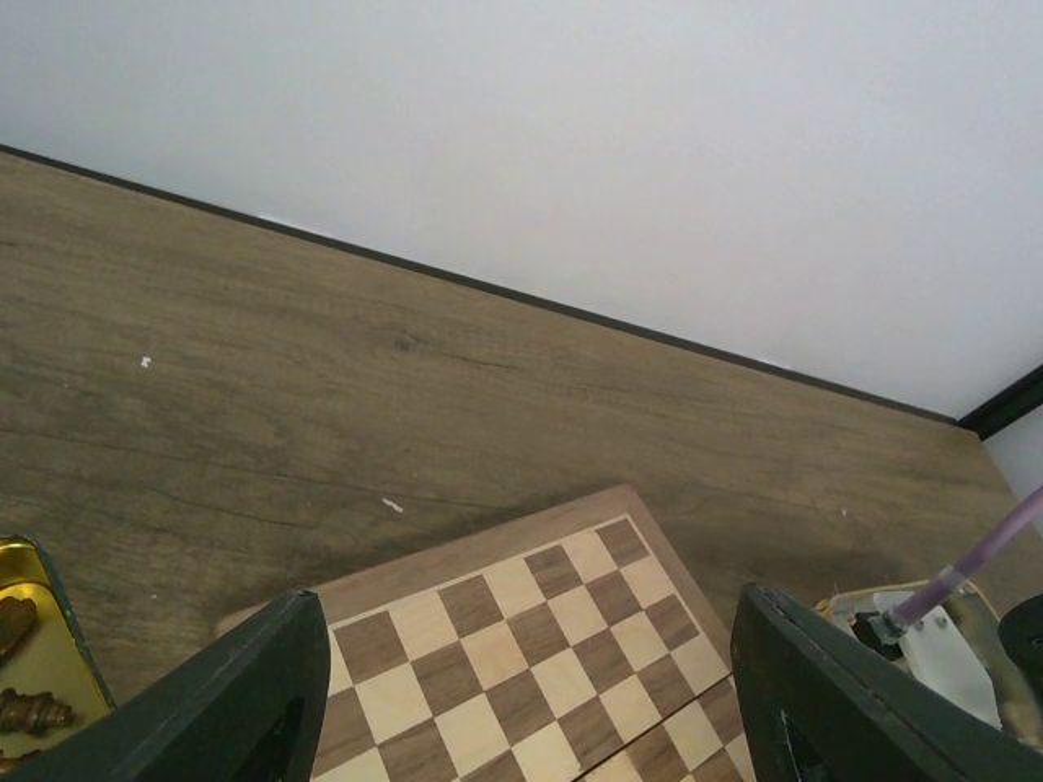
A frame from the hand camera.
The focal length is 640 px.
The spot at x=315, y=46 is 144 mm above the table.
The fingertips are 275 mm off the table.
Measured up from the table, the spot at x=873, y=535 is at 0 mm.
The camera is 361 mm above the table.
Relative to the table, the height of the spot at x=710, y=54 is 245 mm.
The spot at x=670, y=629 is 25 mm above the table.
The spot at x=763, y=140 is 205 mm above the table.
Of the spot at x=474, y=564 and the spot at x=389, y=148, the spot at x=474, y=564 is lower.
